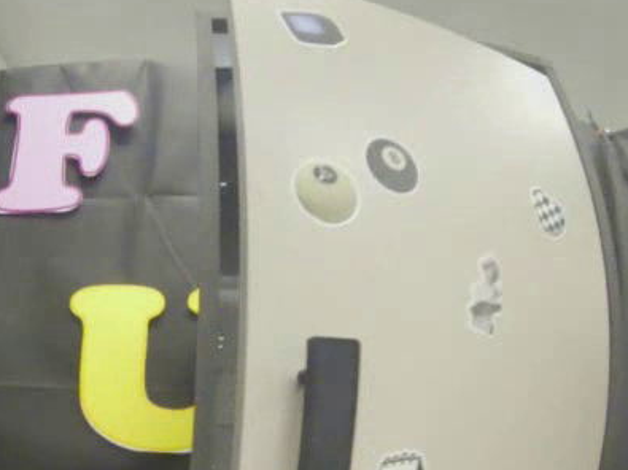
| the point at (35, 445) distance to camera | 0.671 m |
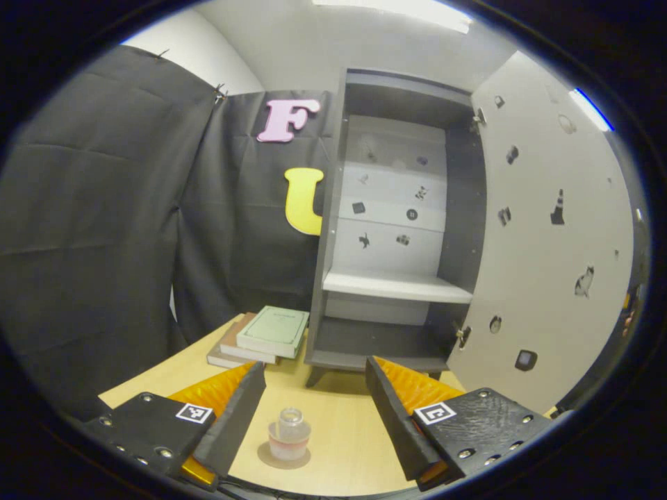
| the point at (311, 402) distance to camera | 0.434 m |
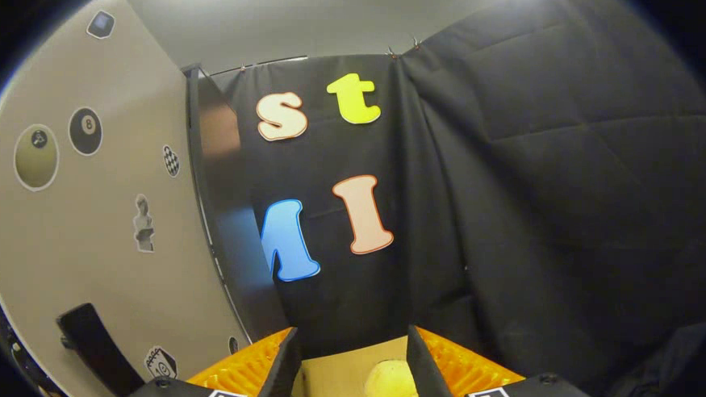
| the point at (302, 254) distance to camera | 0.866 m |
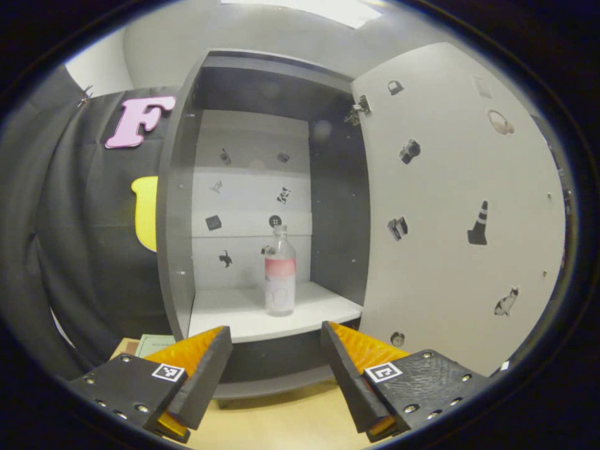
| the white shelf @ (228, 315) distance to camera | 0.352 m |
